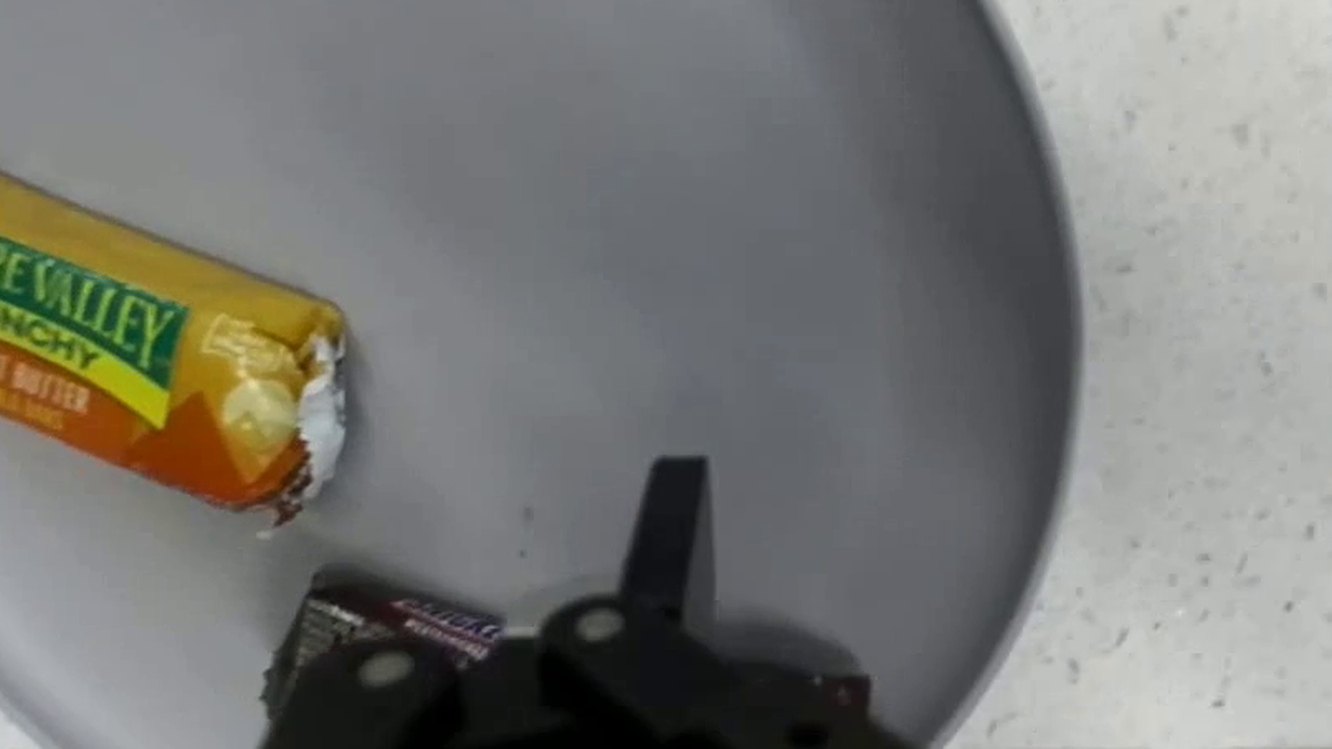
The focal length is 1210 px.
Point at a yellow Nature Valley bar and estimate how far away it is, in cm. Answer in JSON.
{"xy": [47, 311], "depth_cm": 22.4}
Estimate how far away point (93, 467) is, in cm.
26.3
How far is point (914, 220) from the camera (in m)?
0.220
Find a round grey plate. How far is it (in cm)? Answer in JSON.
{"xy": [483, 111], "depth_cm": 22.9}
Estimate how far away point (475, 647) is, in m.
0.252
